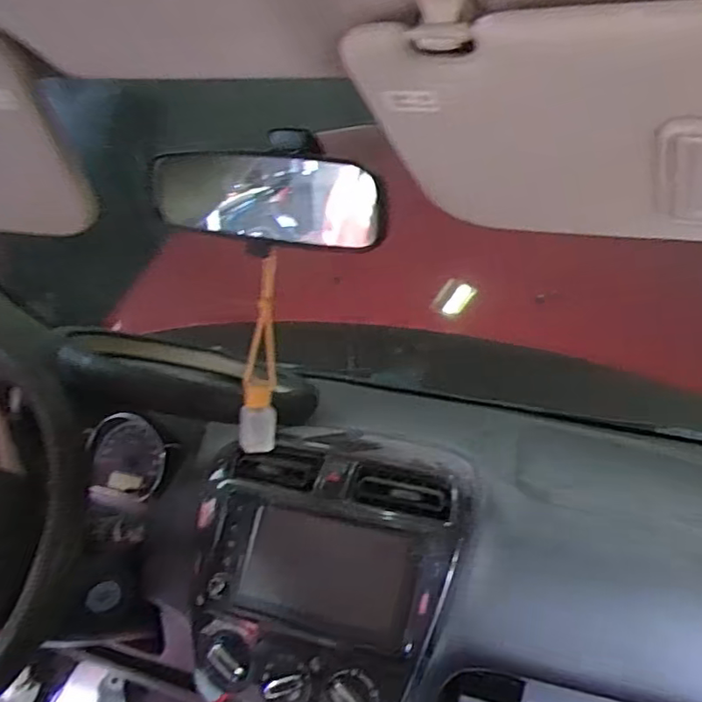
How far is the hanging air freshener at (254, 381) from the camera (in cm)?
52.3
